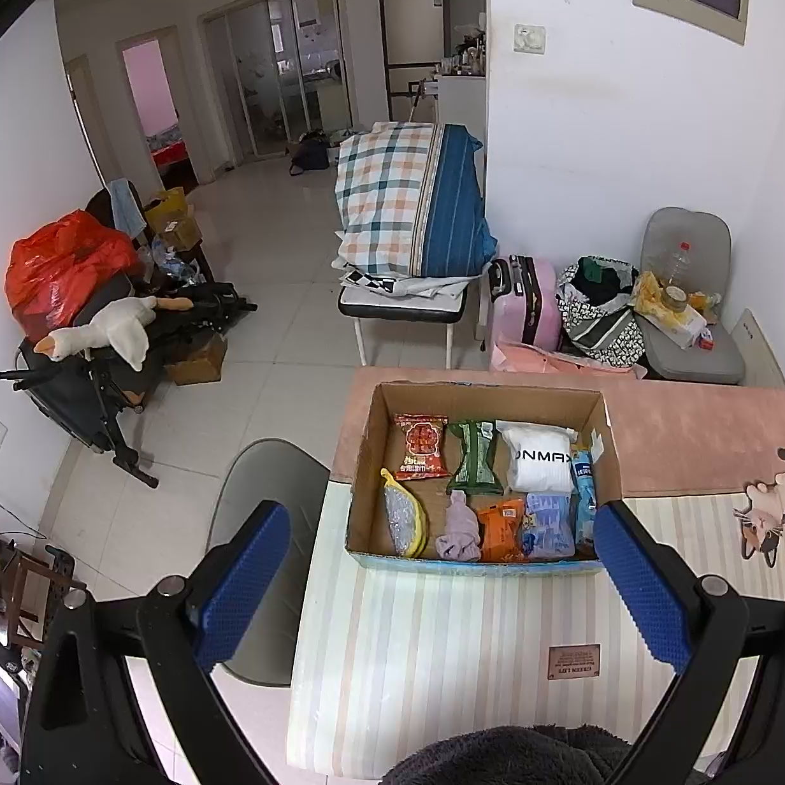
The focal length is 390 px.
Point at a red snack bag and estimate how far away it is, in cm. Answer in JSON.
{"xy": [421, 446], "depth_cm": 56.6}
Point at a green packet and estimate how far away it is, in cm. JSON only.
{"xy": [473, 457], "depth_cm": 54.6}
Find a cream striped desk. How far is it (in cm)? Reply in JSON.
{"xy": [437, 633], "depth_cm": 44.3}
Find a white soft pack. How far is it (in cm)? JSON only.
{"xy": [542, 465], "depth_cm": 52.0}
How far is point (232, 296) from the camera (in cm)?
170.9
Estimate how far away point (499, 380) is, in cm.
69.0
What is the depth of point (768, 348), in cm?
91.9
